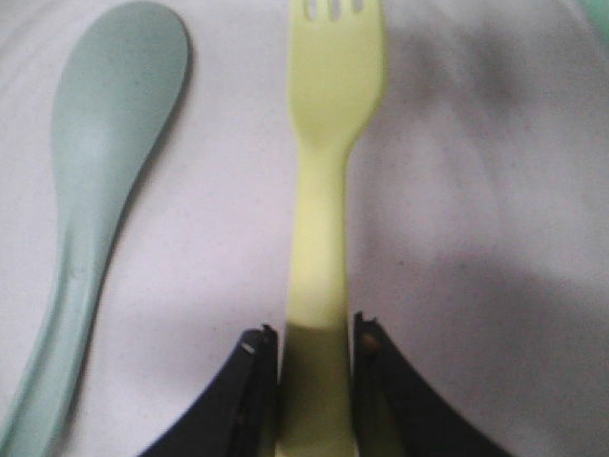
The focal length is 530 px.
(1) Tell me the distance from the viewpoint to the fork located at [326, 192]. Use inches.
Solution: That's 4.8 in.
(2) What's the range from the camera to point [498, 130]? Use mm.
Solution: It's about 150 mm away.
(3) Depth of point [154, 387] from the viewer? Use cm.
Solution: About 16.2 cm from the camera.
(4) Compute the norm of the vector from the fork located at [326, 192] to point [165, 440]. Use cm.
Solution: Roughly 6.6 cm in a straight line.
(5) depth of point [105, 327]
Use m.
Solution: It's about 0.163 m away.
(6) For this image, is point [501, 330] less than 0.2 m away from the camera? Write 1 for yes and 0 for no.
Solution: 1
